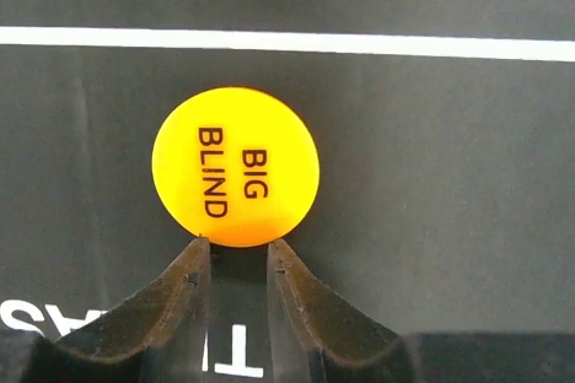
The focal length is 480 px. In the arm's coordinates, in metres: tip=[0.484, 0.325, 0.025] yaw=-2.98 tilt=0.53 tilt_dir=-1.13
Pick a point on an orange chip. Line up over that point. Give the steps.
Orange chip: at (236, 166)
Where the gripper would land: (238, 248)
Gap right in the picture ≈ -0.001 m
Gap up in the picture ≈ 0.027 m
Picture right, in the arm's axes = (cos(yaw), sin(yaw)) = (cos(-2.98), sin(-2.98)) = (-0.987, -0.161)
Picture up, in the arm's axes = (-sin(yaw), cos(yaw)) = (0.161, -0.987)
Move = gap right × picture right + gap up × picture up = -0.001 × (-0.987, -0.161) + 0.027 × (0.161, -0.987) = (0.005, -0.026) m
Target = tip + move = (0.484, 0.325) + (0.005, -0.026) = (0.489, 0.299) m
Length of the move = √(0.005² + (-0.026)²) = 0.026 m
Lined up to begin with (within 0.02 m)? 0.026 ≥ 0.02, so no
